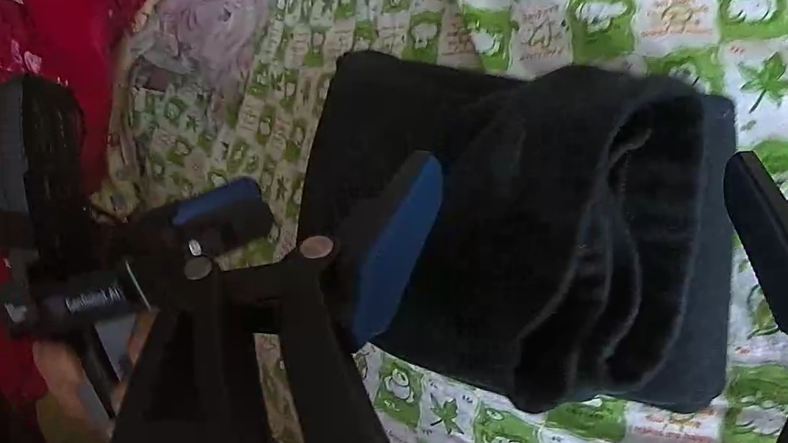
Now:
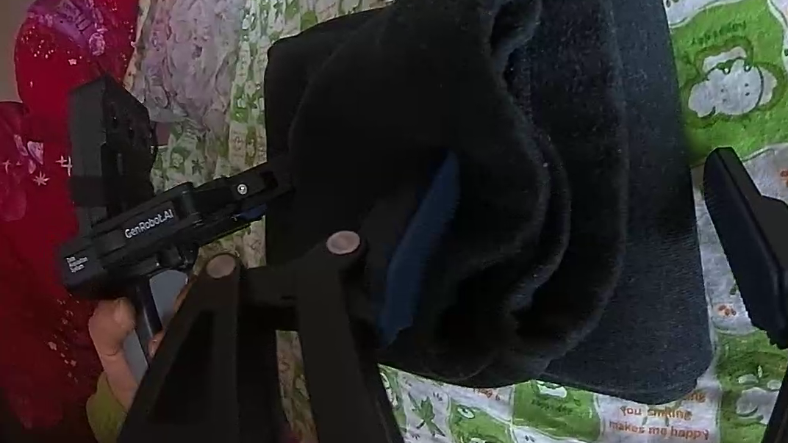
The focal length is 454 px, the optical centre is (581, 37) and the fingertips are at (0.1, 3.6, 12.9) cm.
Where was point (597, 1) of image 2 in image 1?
[698, 133]
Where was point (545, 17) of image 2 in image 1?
[653, 134]
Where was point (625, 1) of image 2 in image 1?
[716, 131]
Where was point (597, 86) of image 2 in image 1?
[684, 195]
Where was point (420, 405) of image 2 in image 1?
[442, 405]
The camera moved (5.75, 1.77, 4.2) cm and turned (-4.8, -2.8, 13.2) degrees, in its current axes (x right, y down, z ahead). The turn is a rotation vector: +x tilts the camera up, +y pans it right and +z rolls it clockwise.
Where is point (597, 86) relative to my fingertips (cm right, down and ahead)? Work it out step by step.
Match in image 1: (684, 195)
Lens distortion: too large to triangulate
Depth ≈ 11.0 cm
Right of the camera = (x - centre x) * depth / focal length = (597 - 581) * 11.0 / 454 = 0.4 cm
Down from the camera = (y - centre y) * depth / focal length = (86 - 37) * 11.0 / 454 = 1.2 cm
From the fingertips = (right, down, depth) - fingertips = (0.4, 1.2, 11.0) - (0.1, 3.6, 12.9) = (0.3, -2.4, -1.9) cm
Between the fingers? no
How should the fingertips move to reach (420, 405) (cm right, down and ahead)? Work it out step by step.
Match in image 1: (442, 405)
Lens distortion: too large to triangulate
Depth ≈ 15.6 cm
Right of the camera ≈ -7.9 cm
Down from the camera ≈ 18.0 cm
From the fingertips = (right, down, depth) - fingertips = (-7.9, 18.0, 15.6) - (0.1, 3.6, 12.9) = (-8.0, 14.4, 2.7) cm
Between the fingers? no
